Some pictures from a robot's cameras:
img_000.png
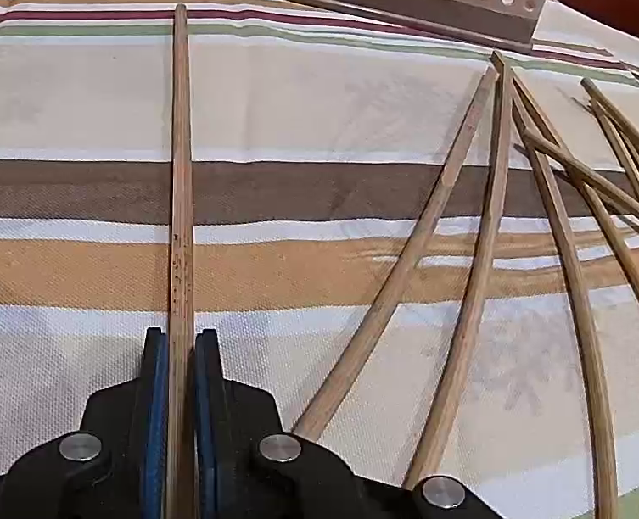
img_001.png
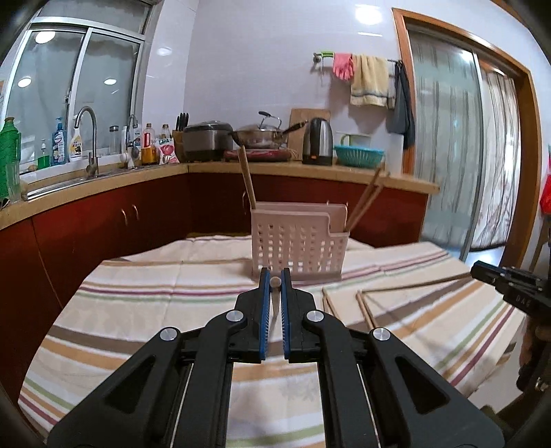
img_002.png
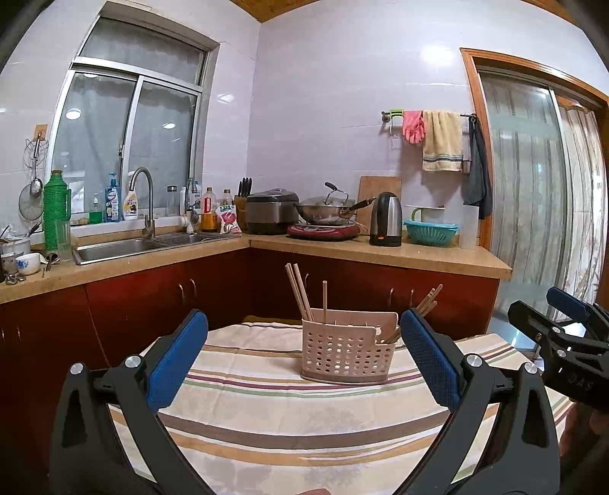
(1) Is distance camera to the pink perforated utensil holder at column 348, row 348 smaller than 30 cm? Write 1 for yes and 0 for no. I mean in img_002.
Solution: 0
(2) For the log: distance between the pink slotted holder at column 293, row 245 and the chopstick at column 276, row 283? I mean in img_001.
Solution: Straight line: 26.9 cm.
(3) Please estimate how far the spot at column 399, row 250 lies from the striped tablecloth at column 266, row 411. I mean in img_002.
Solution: Around 77.0 cm, point to point.
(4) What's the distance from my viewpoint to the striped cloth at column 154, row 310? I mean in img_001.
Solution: Maybe 30.0 cm.
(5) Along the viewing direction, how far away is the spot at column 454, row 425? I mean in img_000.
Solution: Roughly 13.8 cm.
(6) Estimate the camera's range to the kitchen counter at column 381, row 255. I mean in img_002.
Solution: Depth: 82.2 cm.
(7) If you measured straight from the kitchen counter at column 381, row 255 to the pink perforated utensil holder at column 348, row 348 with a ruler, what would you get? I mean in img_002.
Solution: 48.5 cm
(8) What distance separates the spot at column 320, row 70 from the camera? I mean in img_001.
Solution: The spot at column 320, row 70 sits about 112.5 cm away.
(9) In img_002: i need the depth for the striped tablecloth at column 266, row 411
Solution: Somewhere near 34.3 cm.
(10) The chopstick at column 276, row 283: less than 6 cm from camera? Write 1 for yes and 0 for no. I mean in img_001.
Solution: 0
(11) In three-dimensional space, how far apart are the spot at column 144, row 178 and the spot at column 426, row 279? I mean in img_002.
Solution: Close to 155.0 cm.
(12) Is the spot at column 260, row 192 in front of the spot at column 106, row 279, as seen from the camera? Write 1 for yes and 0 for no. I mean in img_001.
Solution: 0
